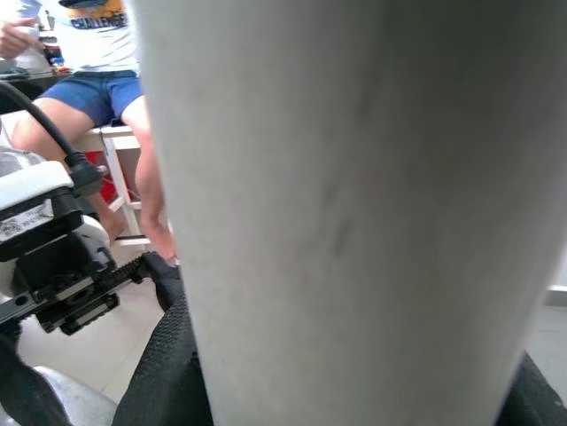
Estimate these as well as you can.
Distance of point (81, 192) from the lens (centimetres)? 17.9 centimetres.
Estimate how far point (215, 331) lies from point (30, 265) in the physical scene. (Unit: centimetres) 16.1 centimetres.
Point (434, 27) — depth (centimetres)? 3.7 centimetres.
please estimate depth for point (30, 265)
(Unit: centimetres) 17.4 centimetres.
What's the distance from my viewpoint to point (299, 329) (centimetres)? 5.4 centimetres.
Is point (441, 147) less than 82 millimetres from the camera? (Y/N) Y.
